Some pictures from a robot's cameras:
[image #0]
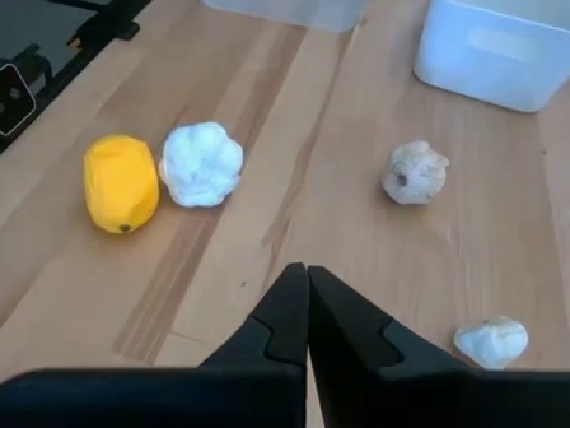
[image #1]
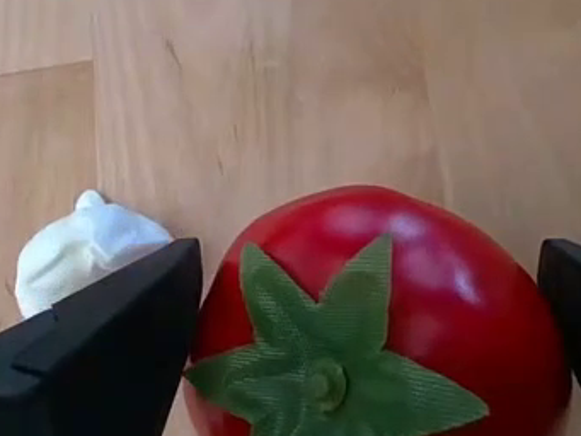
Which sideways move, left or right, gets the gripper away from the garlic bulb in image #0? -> left
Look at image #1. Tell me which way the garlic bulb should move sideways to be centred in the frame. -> right
